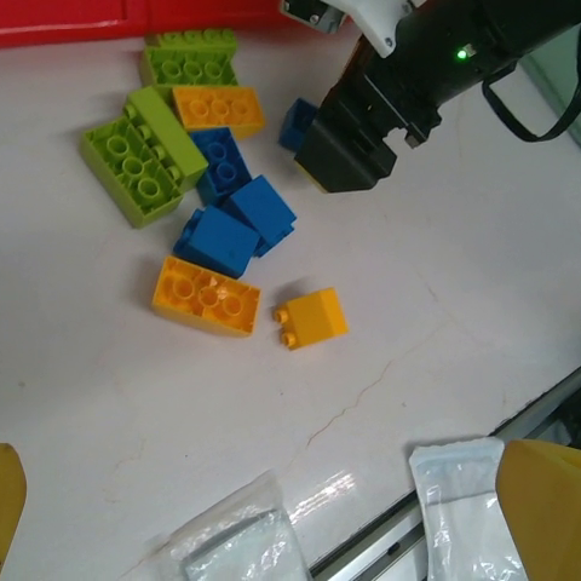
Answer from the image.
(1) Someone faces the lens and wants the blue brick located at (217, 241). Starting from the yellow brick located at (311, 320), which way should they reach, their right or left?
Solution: Right
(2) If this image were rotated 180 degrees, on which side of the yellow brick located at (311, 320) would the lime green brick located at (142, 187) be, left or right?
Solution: Right
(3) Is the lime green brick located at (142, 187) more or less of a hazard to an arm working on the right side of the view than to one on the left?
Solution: Less
